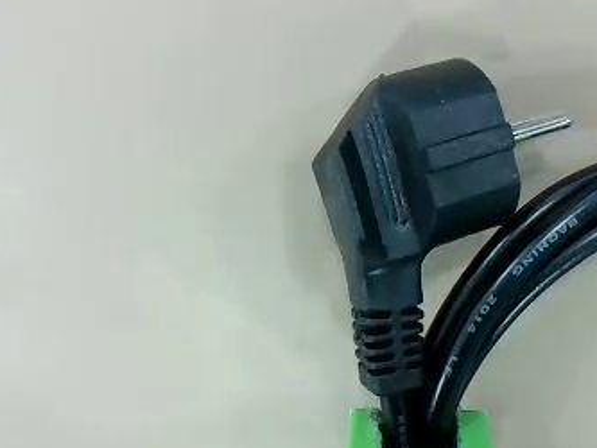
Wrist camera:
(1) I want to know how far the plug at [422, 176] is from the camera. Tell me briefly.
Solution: Maybe 11.5 cm.
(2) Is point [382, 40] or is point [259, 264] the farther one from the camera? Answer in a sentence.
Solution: The more distant is point [259, 264].
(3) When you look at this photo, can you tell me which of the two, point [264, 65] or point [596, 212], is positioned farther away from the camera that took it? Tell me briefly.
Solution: Farther: point [264, 65]
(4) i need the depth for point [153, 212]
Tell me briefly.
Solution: 17.0 cm from the camera.
